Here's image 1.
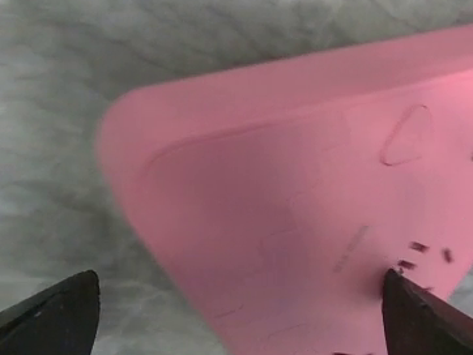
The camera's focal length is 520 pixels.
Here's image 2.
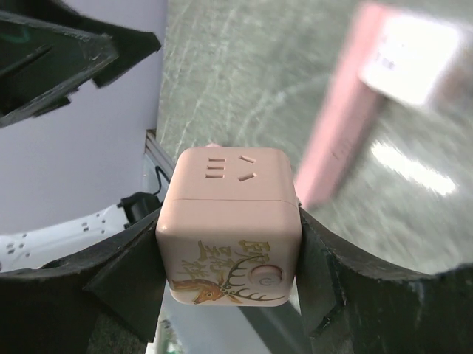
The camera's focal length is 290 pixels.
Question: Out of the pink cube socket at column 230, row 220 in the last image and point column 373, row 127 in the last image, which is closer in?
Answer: pink cube socket at column 230, row 220 in the last image

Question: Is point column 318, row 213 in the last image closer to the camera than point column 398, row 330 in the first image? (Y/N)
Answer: N.

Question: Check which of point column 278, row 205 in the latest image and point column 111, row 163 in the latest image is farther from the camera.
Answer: point column 111, row 163 in the latest image

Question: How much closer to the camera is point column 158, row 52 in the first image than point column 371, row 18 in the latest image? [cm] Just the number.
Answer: 8.3

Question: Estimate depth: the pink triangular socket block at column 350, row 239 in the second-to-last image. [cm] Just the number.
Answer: 13.1

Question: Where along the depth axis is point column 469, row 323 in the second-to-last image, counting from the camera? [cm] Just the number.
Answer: 10.1

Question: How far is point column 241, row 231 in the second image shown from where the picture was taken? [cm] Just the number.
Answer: 10.6

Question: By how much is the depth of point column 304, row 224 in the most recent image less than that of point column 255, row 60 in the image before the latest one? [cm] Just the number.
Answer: 3.5

